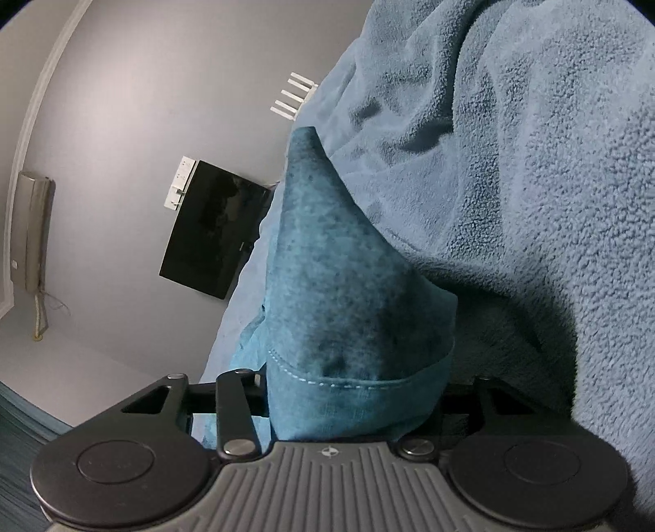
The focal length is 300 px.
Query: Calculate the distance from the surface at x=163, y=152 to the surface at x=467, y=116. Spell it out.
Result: One hundred ninety-six centimetres.
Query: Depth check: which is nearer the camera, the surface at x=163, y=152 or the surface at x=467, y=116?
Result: The surface at x=467, y=116.
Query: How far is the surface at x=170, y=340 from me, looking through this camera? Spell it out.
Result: Two hundred seven centimetres.
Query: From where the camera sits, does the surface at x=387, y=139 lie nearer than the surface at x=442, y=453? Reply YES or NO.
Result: NO.
